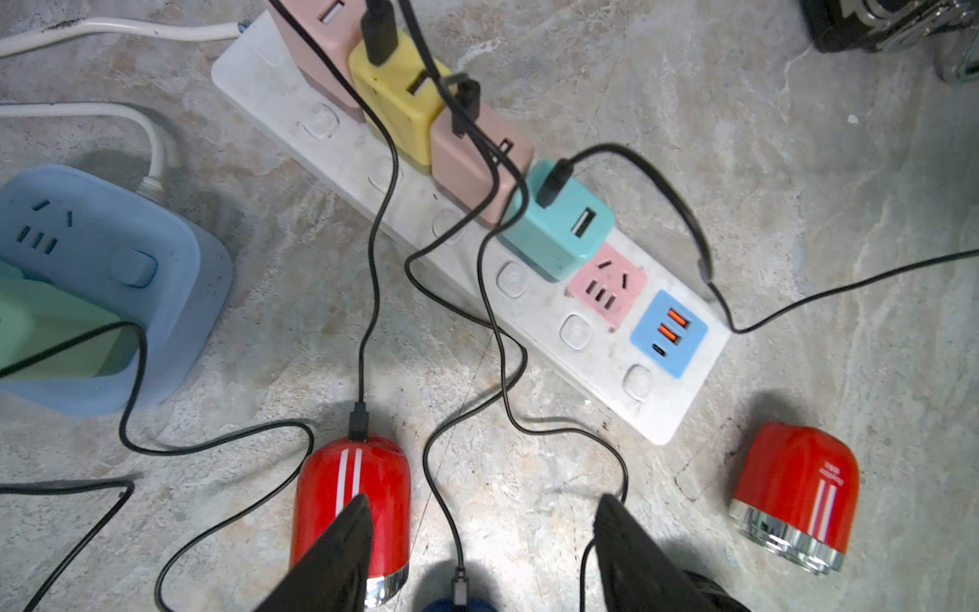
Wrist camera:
### So that the arms' paths don't cross, which object should the left-hand arm in the image handle, the white power strip at column 661, row 408 or the corded red shaver at column 386, row 488?
the corded red shaver

### From the camera's perspective, if the gripper moves sideways to knock the corded red shaver at column 386, row 488 aside, is the gripper side closest to the corded red shaver at column 386, row 488 its left or right?
left

### Would turning the camera left swing it toward or away from the white power strip at column 661, row 408?
away from

